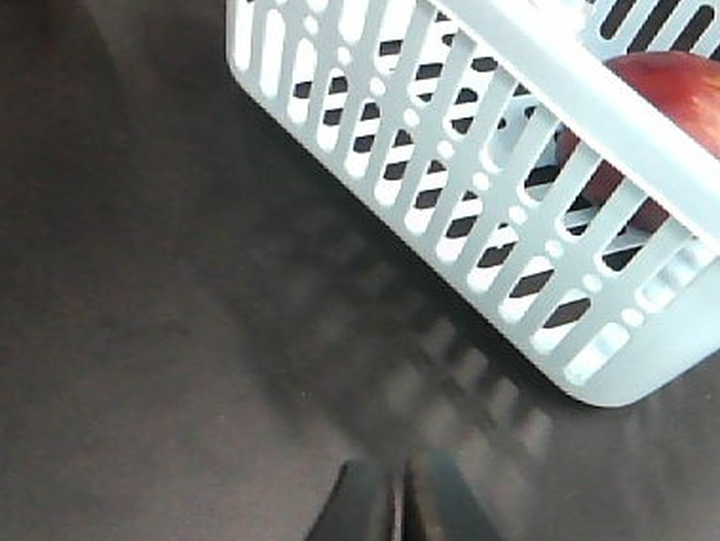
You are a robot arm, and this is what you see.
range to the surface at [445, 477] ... 4.2 inches
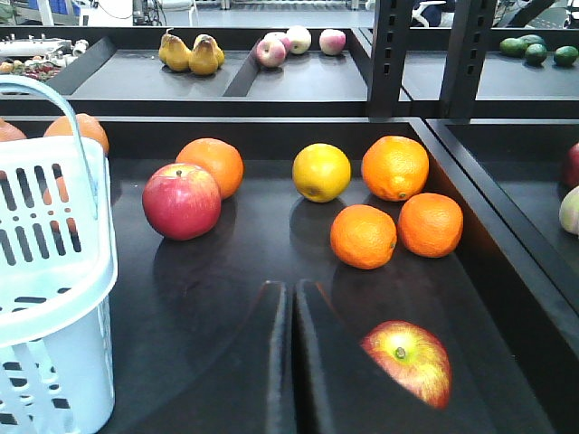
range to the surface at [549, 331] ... 14.5 inches
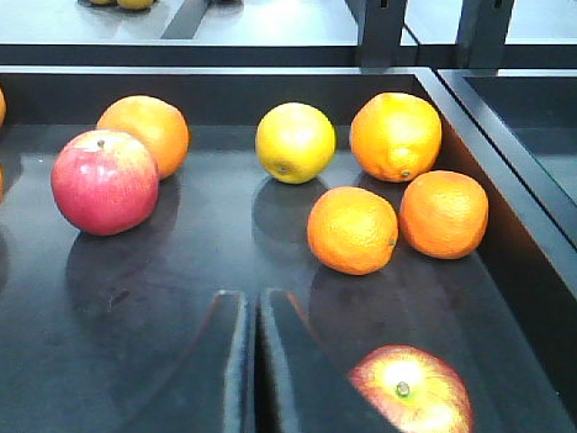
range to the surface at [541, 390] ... 17.5 inches
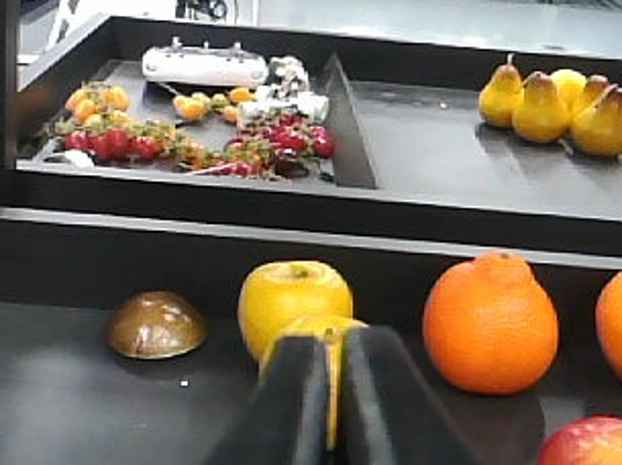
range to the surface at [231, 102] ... 56.0 inches
